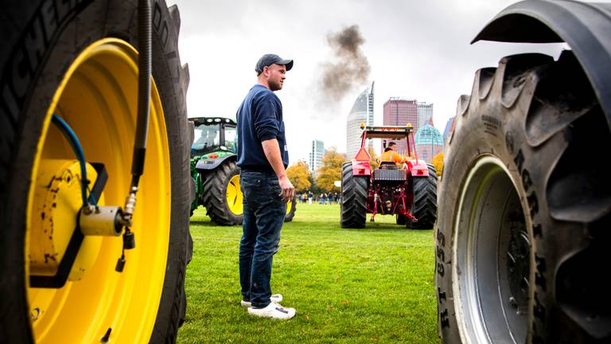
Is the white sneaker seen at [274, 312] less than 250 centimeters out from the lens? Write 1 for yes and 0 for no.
0
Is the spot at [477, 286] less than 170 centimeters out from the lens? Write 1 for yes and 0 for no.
0
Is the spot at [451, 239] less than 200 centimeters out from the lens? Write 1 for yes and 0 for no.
0
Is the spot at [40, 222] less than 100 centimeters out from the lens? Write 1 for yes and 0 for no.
0
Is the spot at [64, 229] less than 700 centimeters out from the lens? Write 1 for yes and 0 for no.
1
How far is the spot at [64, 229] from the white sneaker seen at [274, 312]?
~223 centimeters
